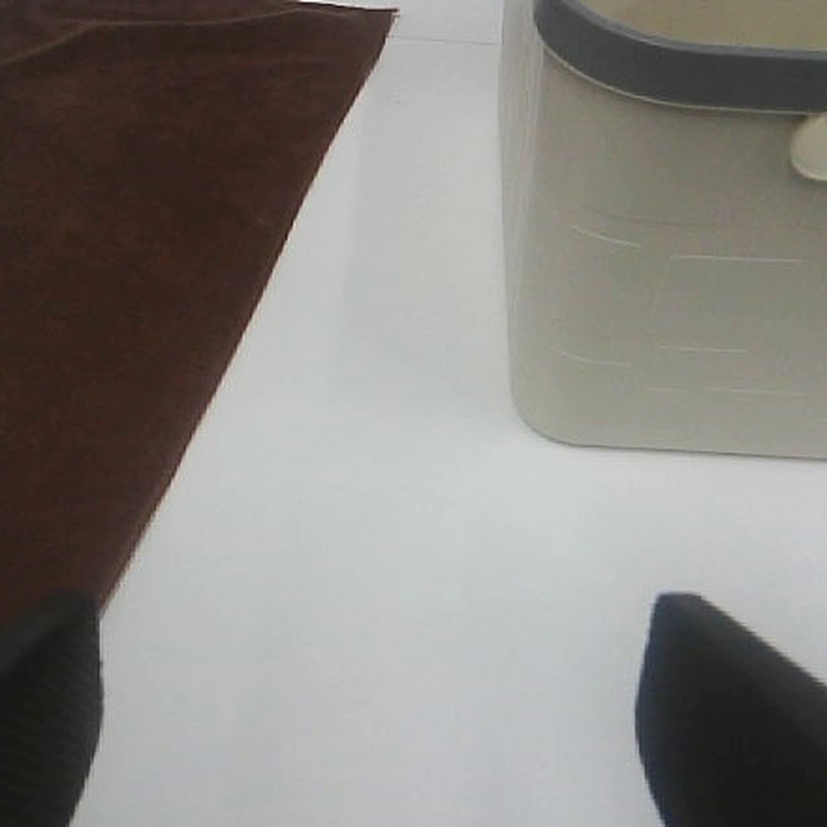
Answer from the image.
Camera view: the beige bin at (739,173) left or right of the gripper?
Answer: right
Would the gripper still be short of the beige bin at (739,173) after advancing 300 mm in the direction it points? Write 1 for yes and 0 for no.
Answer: 0
